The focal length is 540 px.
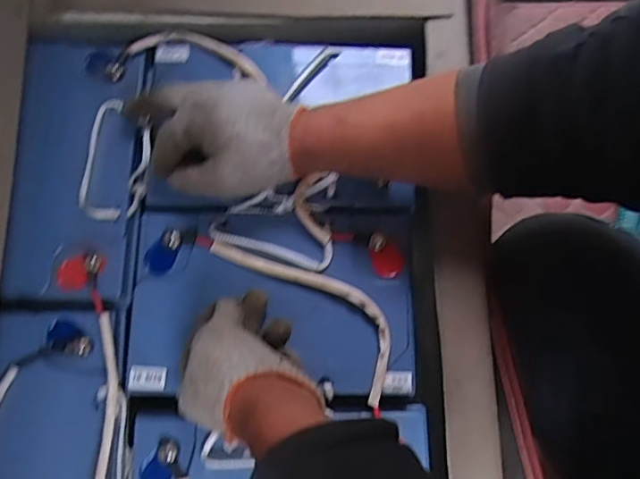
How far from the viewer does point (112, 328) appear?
18.16 inches

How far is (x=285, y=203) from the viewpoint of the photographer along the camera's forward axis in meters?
0.487

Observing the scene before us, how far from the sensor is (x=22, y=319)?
1.536 feet

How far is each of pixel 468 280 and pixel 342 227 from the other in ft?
0.399

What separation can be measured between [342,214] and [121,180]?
0.683 ft

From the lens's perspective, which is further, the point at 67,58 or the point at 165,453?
the point at 67,58

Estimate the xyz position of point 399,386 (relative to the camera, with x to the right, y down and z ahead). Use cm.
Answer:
(6.8, 12.6, 45.9)

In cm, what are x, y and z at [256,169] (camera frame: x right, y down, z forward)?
(-5.1, -5.6, 43.1)

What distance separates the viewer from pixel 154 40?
52.8 centimetres

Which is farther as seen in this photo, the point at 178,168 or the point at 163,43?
the point at 163,43

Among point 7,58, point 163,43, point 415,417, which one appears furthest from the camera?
point 7,58

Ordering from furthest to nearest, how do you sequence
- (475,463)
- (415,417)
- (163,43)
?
(163,43) > (415,417) > (475,463)

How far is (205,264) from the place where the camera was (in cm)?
48.2

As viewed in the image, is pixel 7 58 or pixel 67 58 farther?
pixel 7 58

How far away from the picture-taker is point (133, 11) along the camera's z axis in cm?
52.5

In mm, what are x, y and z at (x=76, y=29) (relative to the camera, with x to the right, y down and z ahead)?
(-237, -204, 520)

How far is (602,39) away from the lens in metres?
0.302

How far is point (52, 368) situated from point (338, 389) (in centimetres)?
25.0

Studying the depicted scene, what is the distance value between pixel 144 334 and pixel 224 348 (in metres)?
0.124

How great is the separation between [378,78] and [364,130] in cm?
13.4

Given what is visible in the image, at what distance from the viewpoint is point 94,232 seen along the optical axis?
490 millimetres

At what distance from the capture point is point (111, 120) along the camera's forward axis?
0.505 metres

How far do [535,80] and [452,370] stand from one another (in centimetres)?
22.6
